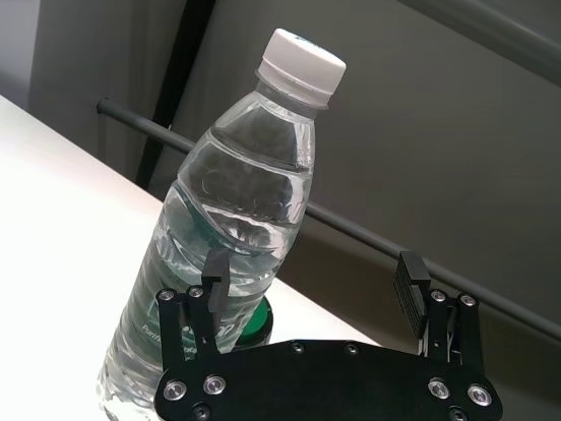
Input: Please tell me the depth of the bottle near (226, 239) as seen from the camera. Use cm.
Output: The bottle near (226, 239) sits 15.9 centimeters from the camera.
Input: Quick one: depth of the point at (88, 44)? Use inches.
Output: In camera coordinates, the point at (88, 44) has a depth of 21.3 inches.
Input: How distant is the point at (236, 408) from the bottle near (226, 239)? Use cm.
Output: The distance from the bottle near (226, 239) to the point at (236, 408) is 7.4 centimeters.
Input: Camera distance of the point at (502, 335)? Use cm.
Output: The point at (502, 335) sits 85.7 centimeters from the camera.
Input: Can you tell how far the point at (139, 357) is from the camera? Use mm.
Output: Along the camera's viewing axis, the point at (139, 357) is 196 millimeters out.
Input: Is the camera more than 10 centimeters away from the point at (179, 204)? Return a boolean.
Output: True
